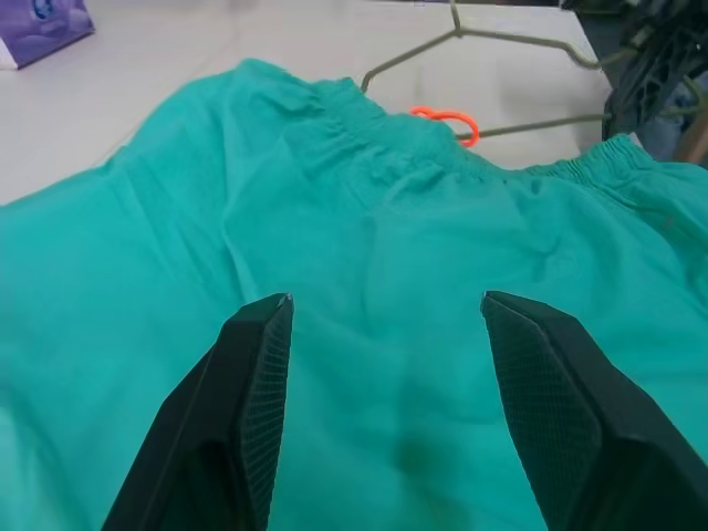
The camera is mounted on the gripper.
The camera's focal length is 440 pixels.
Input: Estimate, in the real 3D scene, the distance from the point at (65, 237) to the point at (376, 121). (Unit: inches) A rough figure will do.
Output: 7 inches.
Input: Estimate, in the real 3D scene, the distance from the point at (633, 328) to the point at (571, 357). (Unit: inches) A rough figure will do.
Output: 6 inches.
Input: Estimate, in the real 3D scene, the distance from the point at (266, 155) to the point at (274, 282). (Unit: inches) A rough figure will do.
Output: 3 inches.
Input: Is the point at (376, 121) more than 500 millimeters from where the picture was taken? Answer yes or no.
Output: No.
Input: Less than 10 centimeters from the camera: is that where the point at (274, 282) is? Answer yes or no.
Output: No.
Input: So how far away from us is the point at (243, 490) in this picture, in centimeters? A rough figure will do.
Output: 6 centimeters.
